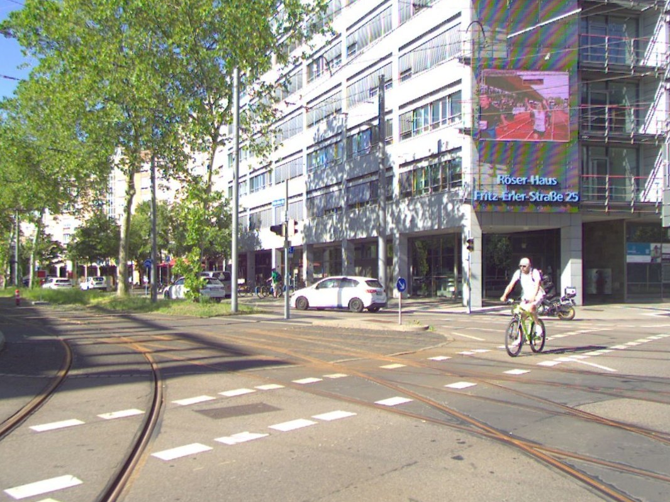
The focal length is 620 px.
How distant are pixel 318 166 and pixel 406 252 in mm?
14005

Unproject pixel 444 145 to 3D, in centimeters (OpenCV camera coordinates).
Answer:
(553, -519, 3322)

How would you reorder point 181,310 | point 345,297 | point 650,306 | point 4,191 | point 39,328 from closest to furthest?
point 39,328, point 181,310, point 345,297, point 650,306, point 4,191

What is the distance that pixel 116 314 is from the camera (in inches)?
916

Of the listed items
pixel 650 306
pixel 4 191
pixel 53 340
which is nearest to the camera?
pixel 53 340

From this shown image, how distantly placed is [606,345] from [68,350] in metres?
11.3

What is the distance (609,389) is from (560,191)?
23.5 metres

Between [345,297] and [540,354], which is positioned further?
[345,297]

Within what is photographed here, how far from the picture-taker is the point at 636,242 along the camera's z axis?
115 feet

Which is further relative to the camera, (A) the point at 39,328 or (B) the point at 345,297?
(B) the point at 345,297

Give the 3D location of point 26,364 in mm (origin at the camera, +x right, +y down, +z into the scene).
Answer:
(-5162, 1821, 9877)

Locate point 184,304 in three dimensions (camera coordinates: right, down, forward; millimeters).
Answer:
(-6320, 2159, 25511)

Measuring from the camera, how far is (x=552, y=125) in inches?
1220

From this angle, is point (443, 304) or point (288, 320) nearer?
point (288, 320)

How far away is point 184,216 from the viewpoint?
86.5 ft

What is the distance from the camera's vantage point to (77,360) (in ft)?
34.9

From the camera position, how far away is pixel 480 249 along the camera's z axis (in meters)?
31.3

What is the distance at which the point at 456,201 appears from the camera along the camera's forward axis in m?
32.4

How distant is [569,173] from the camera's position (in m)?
31.1

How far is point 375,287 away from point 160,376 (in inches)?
706

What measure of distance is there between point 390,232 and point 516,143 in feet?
29.9

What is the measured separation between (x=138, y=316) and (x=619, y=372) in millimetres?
16149

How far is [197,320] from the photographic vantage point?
67.0ft
